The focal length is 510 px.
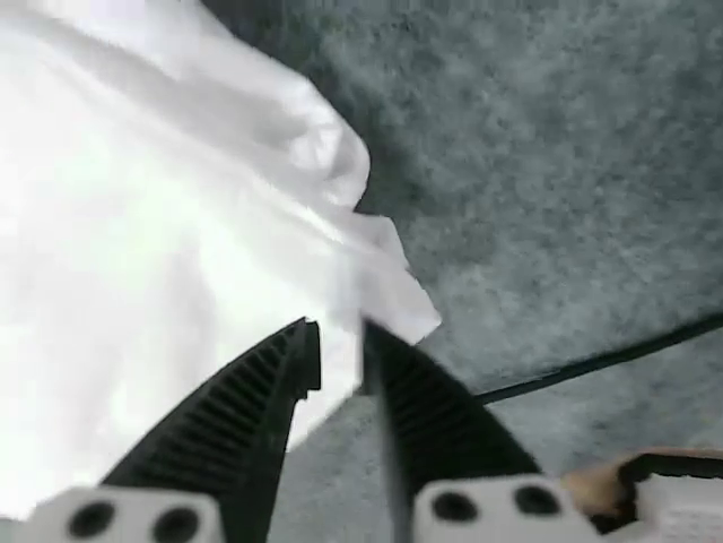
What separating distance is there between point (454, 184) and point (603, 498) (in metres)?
0.175

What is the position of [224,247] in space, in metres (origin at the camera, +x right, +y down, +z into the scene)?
(-0.035, -0.005, 0.137)

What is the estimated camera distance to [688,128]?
13.3cm

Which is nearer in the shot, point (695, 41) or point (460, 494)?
point (460, 494)

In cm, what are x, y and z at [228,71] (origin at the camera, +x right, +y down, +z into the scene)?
(-2.8, -4.3, 11.6)

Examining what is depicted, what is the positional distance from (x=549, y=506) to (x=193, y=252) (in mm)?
103

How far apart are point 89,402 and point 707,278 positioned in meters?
0.199

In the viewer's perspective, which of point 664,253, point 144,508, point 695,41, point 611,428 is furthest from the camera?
point 611,428

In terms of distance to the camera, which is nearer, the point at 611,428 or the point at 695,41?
the point at 695,41

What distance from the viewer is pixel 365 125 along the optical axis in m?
0.128

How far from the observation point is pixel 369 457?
20.5 centimetres

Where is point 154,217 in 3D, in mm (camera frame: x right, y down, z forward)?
(-52, -12, 134)

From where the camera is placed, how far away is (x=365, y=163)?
130 millimetres

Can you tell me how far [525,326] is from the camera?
169 millimetres

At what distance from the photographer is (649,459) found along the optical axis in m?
0.212

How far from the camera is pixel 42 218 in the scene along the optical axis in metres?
0.135

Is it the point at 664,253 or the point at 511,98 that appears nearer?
the point at 511,98

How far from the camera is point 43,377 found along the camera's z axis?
0.159 m

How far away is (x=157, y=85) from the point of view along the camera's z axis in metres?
0.117

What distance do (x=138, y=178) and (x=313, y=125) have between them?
0.046 meters

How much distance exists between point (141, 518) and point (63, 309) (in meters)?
0.097

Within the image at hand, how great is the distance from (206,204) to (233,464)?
6.9cm

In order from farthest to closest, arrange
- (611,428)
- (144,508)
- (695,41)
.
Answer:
1. (611,428)
2. (695,41)
3. (144,508)
